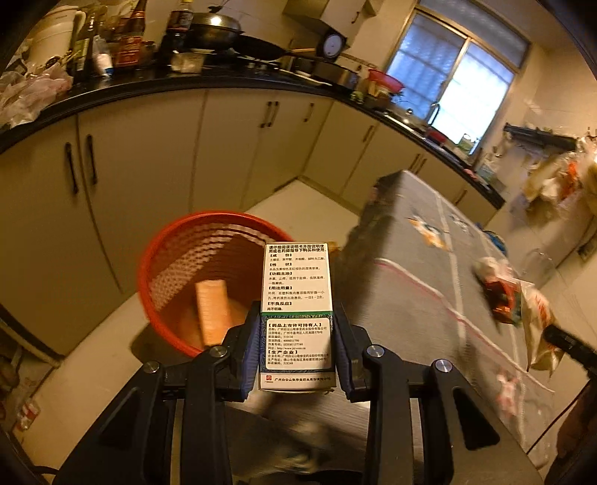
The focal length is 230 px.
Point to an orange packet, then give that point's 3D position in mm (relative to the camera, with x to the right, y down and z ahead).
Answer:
(213, 317), at (-133, 111, 334)

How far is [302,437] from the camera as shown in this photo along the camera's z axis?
11.8 centimetres

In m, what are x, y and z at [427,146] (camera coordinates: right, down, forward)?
(0.877, -0.683, 1.262)

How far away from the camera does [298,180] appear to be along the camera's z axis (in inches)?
72.11

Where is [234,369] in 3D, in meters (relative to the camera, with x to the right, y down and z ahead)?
(-0.022, 0.043, 0.071)

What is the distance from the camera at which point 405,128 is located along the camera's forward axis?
4.270ft

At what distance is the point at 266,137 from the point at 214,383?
3.665 feet

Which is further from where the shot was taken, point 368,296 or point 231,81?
point 231,81

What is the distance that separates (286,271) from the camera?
0.381ft

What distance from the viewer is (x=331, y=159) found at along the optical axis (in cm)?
162.8

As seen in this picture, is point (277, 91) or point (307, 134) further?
point (307, 134)

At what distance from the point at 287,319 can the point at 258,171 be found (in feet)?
3.81

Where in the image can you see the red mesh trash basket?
(179,257)

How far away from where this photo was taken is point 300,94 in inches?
38.61

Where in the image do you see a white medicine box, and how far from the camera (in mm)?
[299,299], 108 mm

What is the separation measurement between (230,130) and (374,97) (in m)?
1.12

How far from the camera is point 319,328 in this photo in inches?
3.96

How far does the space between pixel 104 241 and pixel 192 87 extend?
0.51 metres

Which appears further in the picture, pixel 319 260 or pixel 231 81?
pixel 231 81

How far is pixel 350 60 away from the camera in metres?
1.53
